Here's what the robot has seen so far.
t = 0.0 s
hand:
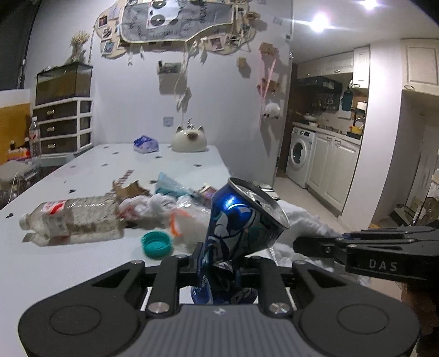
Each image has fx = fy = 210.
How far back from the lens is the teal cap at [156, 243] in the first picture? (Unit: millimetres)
332 millimetres.
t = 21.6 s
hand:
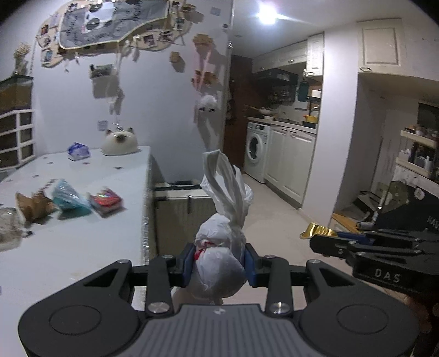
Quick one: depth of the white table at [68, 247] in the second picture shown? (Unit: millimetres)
269 millimetres.
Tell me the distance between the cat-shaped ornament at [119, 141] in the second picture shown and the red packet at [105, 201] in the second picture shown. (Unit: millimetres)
559 millimetres.
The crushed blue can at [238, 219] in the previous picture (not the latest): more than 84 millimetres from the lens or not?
Yes.
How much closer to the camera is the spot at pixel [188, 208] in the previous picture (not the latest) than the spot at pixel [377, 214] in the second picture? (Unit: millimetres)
894 millimetres.
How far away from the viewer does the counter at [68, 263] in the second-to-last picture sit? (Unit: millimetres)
254 millimetres.
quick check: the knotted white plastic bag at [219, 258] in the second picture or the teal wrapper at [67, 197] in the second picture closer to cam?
The knotted white plastic bag.
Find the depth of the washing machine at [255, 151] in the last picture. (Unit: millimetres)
2948 millimetres.
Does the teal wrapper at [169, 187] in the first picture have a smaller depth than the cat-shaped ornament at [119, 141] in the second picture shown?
Yes.
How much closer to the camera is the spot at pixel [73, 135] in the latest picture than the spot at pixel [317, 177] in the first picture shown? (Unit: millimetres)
1594 millimetres.
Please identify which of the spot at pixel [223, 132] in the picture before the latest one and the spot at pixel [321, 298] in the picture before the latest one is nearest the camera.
The spot at pixel [321, 298] in the picture before the latest one.
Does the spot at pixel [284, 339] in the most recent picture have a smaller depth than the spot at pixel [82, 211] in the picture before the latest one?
Yes.
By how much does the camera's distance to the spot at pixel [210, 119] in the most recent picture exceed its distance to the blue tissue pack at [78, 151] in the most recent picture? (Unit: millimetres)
350 millimetres.
